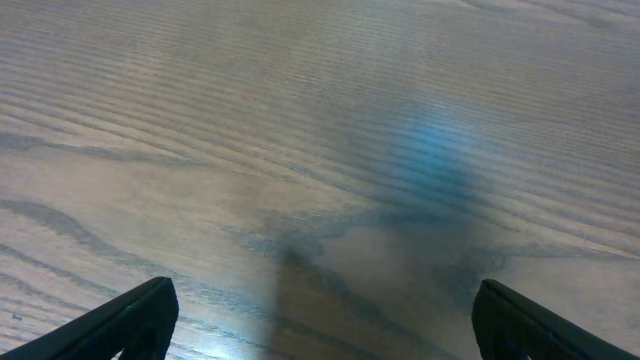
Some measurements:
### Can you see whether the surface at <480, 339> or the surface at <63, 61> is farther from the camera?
The surface at <63, 61>.

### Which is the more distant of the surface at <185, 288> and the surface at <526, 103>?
The surface at <526, 103>, by depth.

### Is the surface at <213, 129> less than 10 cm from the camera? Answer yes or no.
No

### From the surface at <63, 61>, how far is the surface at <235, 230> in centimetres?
roughly 19.0 cm

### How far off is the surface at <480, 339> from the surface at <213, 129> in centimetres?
Best guess: 18.7 cm.

